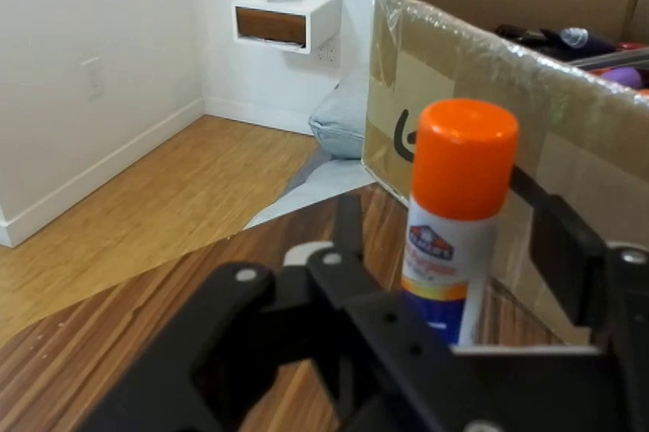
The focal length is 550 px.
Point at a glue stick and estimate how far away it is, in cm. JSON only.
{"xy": [467, 141], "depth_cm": 13.6}
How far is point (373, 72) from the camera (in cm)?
29.6
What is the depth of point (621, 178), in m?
0.178
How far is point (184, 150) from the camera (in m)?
2.430
